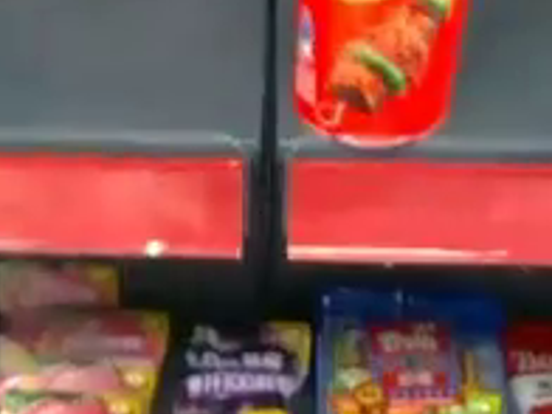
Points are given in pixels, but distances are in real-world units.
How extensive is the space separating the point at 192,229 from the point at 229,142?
0.124 ft

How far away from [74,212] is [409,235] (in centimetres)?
13.5

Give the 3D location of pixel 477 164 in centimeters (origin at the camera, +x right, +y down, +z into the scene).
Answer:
(7.6, -1.5, 35.7)

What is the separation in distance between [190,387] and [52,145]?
436mm

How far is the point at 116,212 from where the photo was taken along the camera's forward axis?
36.7 cm

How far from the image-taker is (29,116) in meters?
0.377

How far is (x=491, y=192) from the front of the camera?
14.18 inches

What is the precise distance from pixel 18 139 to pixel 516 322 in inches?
22.58

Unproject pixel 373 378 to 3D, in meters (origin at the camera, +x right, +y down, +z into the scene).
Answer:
(0.080, 0.143, 0.747)

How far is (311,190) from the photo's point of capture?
14.40 inches

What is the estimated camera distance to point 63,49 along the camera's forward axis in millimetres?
423

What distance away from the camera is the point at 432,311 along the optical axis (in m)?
0.801

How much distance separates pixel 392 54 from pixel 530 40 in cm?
10.4

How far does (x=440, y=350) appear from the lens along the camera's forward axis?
30.49 inches

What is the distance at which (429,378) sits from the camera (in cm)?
75.3

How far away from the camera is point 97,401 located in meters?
0.719

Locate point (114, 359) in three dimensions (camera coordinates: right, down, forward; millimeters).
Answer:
(-138, 132, 766)

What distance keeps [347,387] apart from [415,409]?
5.7 cm
